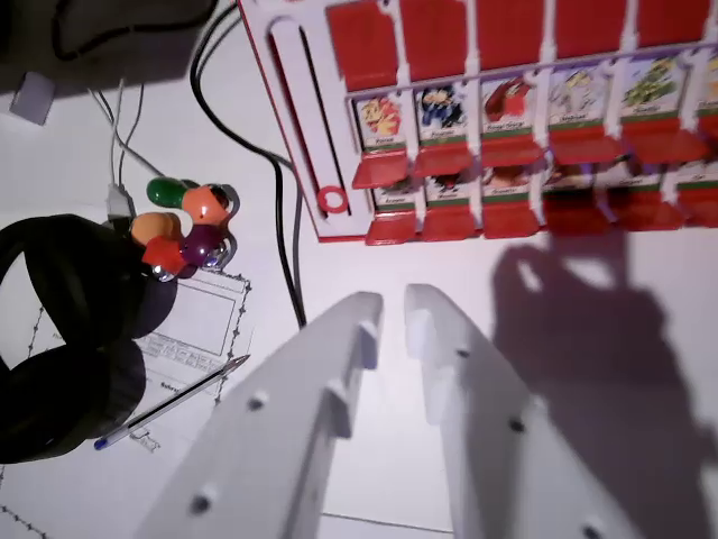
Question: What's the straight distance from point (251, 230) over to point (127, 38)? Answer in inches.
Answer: 8.6 inches.

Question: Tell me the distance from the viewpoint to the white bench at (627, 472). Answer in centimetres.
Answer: 20.5 centimetres.

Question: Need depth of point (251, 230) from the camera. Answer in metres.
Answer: 0.282 metres.

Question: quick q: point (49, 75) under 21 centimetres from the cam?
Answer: No.

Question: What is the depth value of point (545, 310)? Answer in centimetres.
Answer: 22.5 centimetres.

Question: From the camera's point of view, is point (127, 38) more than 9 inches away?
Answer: Yes.

